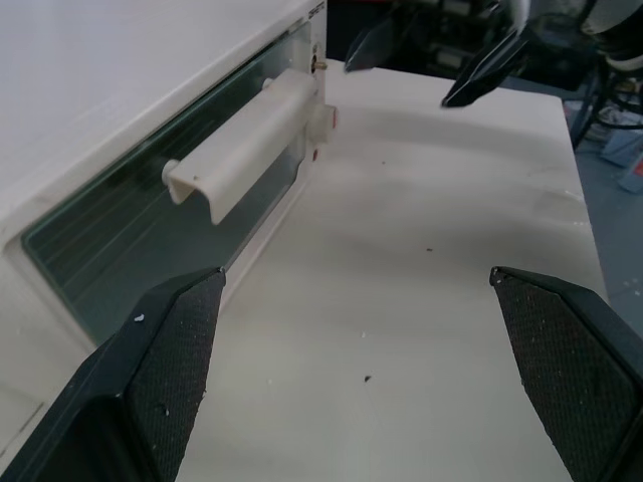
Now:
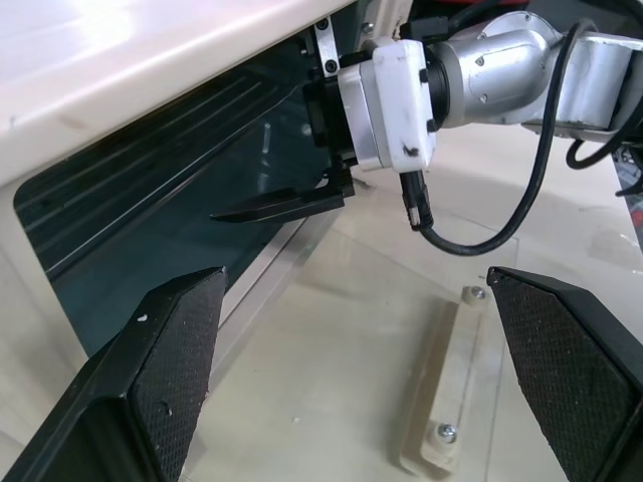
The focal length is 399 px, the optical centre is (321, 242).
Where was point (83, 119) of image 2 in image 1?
[49, 197]
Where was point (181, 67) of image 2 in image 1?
[106, 151]
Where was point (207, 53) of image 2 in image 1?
[123, 137]
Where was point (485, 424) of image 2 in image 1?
[428, 368]
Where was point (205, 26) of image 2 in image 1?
[121, 119]
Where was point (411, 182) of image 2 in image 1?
moved
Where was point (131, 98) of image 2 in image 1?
[76, 178]
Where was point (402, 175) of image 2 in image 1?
moved
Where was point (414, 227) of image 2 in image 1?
moved
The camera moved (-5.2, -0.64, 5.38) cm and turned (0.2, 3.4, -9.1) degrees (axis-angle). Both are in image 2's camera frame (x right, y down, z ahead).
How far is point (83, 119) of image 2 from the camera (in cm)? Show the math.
Match in image 1: (49, 197)
Lens distortion: small
Without the rotation = (49, 197) rotated by (-0.2, -3.4, 9.1) degrees = (24, 150)
Parallax in x = 24 − 83 = -59 px
Pixels from centre = 24 − 321 = -297 px
Depth = (focal length × move right − pixels from centre × move ahead) ÷ parallax = (399 × (-5.2) − (-297) × 5.38) ÷ (-59) = (-2074.8 − (-1597.86)) ÷ (-59) = -476.94 ÷ (-59) = 8.1 cm
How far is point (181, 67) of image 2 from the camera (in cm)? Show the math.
Match in image 1: (106, 151)
Lens distortion: small
Without the rotation = (106, 151) rotated by (-0.2, -3.4, 9.1) degrees = (93, 114)
Parallax in x = 93 − 181 = -88 px
Pixels from centre = 93 − 321 = -228 px
Depth = (focal length × move right − pixels from centre × move ahead) ÷ parallax = (399 × (-5.2) − (-228) × 5.38) ÷ (-88) = (-2074.8 − (-1226.64)) ÷ (-88) = -848.16 ÷ (-88) = 9.6 cm
